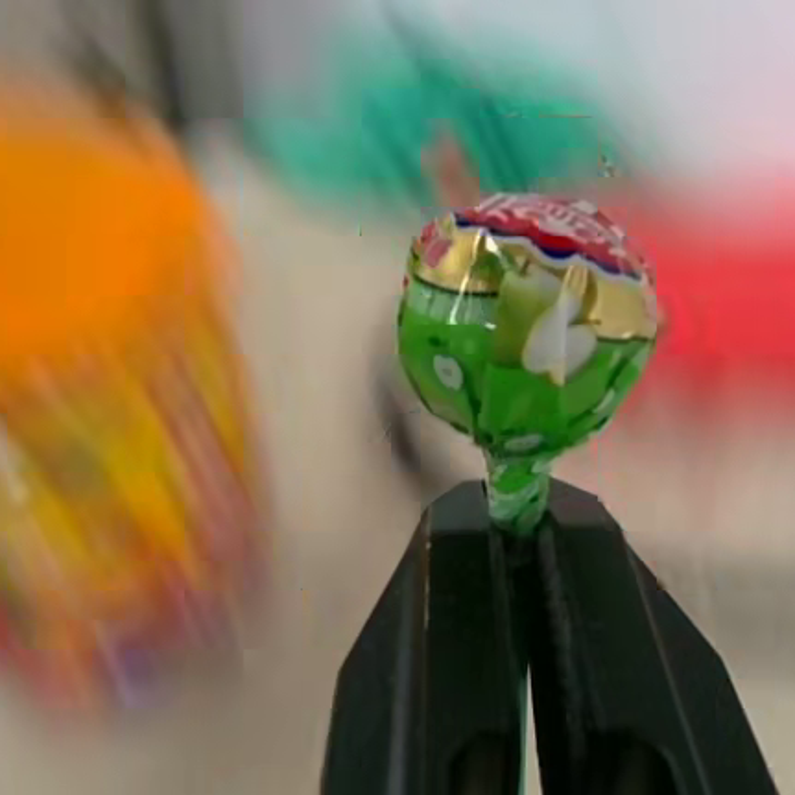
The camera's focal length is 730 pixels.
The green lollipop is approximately 1.0 inches in width.
